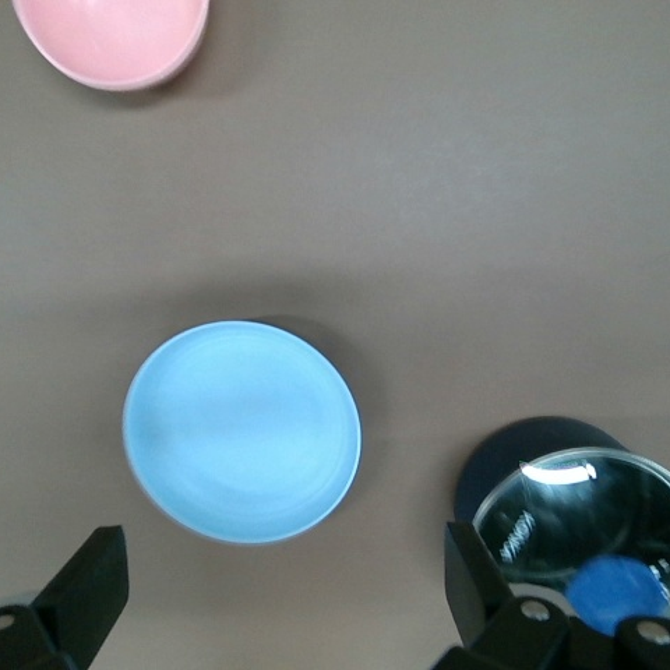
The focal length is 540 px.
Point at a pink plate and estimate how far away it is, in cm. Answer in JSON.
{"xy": [112, 45], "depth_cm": 40.7}
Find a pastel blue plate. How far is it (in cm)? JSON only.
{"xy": [242, 433], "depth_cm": 46.8}
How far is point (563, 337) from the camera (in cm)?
43.7
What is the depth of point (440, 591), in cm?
48.8
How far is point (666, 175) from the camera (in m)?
0.41
